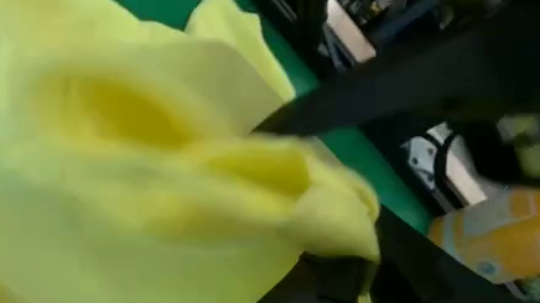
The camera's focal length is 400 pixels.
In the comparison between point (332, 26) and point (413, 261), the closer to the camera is point (413, 261).
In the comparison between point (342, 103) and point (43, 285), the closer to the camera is point (342, 103).
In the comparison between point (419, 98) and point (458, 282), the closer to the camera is point (458, 282).
